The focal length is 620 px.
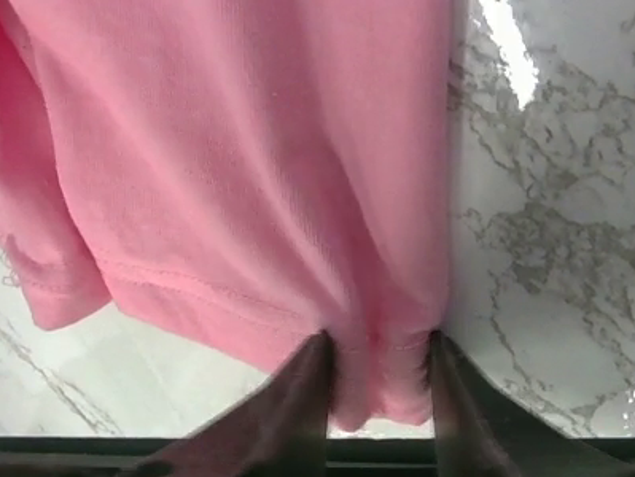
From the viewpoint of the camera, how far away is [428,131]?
119mm

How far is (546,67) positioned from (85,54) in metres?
0.104

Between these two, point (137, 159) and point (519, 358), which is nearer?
point (519, 358)

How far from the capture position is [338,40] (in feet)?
0.396

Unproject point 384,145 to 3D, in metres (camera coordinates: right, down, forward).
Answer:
(0.014, -0.018, 0.124)

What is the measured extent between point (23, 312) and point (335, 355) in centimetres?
17.5

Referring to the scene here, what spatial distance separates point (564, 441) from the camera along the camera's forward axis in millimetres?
80

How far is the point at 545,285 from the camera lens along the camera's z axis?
12.4 centimetres

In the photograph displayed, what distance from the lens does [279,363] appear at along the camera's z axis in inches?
6.68

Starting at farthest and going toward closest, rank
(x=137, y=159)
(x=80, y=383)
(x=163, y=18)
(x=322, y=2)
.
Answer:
(x=80, y=383)
(x=137, y=159)
(x=163, y=18)
(x=322, y=2)

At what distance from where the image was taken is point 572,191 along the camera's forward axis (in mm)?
112

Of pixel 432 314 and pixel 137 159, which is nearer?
pixel 432 314

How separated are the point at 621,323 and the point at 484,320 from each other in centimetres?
3.0

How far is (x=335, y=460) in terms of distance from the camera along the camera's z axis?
199 mm

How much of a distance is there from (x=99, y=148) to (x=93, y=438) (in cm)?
18.3

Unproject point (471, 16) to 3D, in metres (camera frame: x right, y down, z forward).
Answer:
(0.027, -0.039, 0.108)

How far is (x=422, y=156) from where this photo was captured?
12.1 cm

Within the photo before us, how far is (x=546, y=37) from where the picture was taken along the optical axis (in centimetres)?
10.2

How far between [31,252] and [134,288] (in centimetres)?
3.0

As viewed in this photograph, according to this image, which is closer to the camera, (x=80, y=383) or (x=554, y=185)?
(x=554, y=185)

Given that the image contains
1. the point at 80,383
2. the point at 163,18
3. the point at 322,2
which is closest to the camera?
the point at 322,2

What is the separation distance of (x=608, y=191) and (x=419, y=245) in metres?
0.040

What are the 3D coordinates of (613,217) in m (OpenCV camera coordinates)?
(0.055, -0.004, 0.109)
